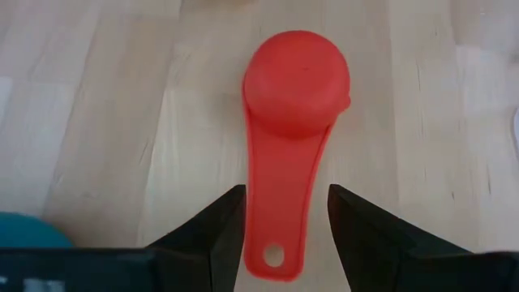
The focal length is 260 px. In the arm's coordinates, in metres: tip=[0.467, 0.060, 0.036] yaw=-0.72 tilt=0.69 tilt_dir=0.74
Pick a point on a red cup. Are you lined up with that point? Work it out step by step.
Red cup: at (293, 122)
Where the gripper would land, going straight down: (275, 204)
Offset right in the image ≈ 0.008 m
Offset up in the image ≈ 0.040 m
Image right, in the arm's axes = (cos(yaw), sin(yaw)) = (cos(-0.72), sin(-0.72)) = (0.752, -0.659)
Image up, in the arm's axes = (-sin(yaw), cos(yaw)) = (0.659, 0.752)
Move = offset right * image right + offset up * image up = 0.008 * (0.752, -0.659) + 0.040 * (0.659, 0.752) = (0.032, 0.025) m
Target = tip + move = (0.467, 0.060) + (0.032, 0.025) = (0.499, 0.085) m
Distance to move = sqrt(0.032^2 + 0.025^2) = 0.041 m
Lined up (within 0.02 m)? 0.041 >= 0.02, so no
